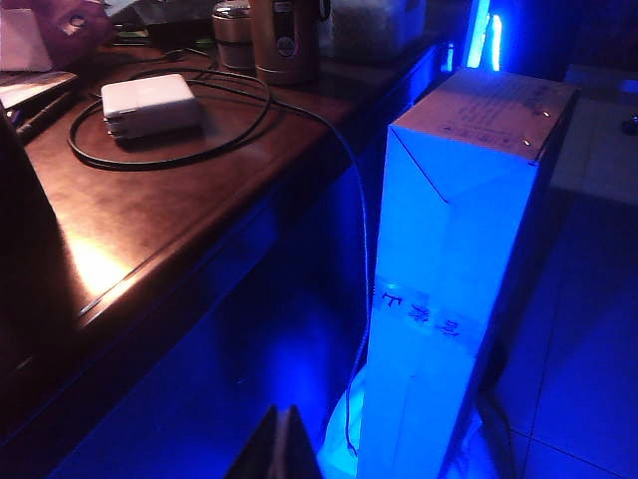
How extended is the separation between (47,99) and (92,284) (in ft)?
1.013

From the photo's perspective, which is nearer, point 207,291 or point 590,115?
point 207,291

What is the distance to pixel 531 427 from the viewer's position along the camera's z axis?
0.936 metres

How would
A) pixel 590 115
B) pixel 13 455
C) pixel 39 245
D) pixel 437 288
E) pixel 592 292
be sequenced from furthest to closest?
1. pixel 590 115
2. pixel 592 292
3. pixel 437 288
4. pixel 39 245
5. pixel 13 455

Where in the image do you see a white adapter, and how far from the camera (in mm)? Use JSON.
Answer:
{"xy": [151, 105], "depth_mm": 399}

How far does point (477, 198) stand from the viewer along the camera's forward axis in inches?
13.47

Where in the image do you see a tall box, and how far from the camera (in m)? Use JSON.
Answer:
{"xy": [469, 250], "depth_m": 0.370}

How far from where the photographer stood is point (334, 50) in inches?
22.26

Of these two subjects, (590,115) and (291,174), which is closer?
(291,174)

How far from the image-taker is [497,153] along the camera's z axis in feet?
1.034

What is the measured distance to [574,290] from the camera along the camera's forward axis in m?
1.241

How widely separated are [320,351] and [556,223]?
1.055 metres

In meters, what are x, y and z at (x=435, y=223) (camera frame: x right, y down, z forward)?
(0.091, -0.012, 0.373)

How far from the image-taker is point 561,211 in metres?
1.535

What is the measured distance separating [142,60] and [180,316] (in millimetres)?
426

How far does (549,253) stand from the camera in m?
1.364

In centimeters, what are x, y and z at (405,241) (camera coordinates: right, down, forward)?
(7.1, 0.3, 40.0)

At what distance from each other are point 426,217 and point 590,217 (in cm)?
138.3

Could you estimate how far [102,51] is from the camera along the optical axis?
0.616 meters
